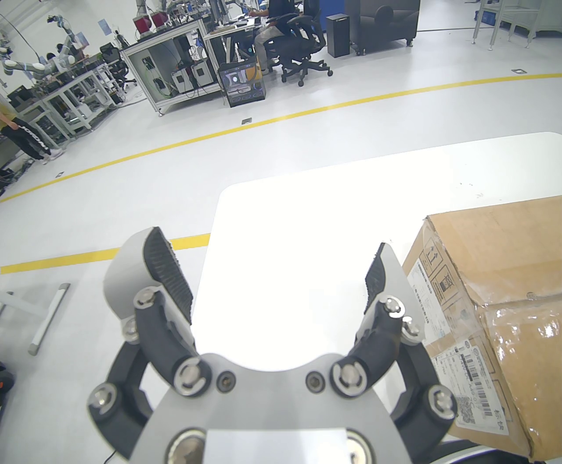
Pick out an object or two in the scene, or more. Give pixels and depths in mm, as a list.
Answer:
- box [495,263]: 204 mm
- bare table [307,210]: 513 mm

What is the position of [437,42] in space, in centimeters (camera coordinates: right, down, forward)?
(218.9, -254.6, 250.0)

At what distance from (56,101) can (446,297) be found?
5211 mm

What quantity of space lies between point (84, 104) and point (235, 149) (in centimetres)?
348.3

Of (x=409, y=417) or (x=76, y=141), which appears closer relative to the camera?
(x=409, y=417)

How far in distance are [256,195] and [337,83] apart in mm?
2463

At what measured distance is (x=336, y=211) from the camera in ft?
1.62

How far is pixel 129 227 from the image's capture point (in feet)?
5.42

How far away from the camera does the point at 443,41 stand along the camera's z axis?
2476 millimetres

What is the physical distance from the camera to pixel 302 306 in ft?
1.22

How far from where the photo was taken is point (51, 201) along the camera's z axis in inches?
88.65

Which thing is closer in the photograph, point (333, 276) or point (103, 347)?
point (333, 276)

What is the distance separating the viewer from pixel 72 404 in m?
1.00

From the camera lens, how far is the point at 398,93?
1.92 meters

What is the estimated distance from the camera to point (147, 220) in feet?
5.40

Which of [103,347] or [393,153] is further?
[393,153]

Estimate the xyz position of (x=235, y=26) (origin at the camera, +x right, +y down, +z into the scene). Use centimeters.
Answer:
(-41.7, -233.7, 222.1)

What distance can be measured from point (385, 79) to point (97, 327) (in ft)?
10.90
